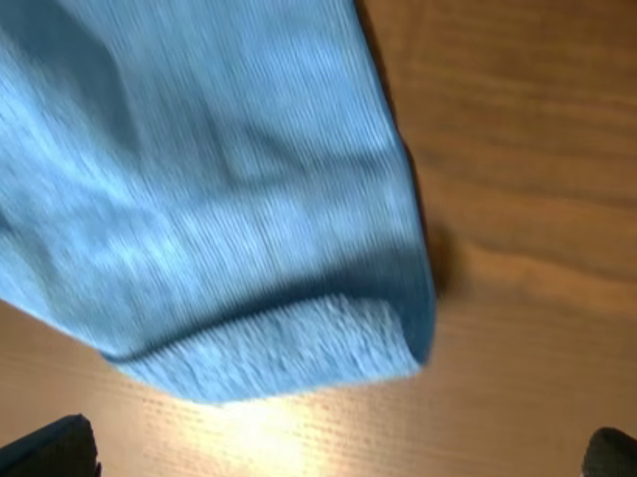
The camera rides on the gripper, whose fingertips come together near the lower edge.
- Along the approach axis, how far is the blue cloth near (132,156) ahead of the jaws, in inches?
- I'd say 6.0in.
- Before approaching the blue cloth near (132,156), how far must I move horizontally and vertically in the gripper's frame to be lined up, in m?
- It's 0.092m to the left and 0.028m up in the gripper's frame.
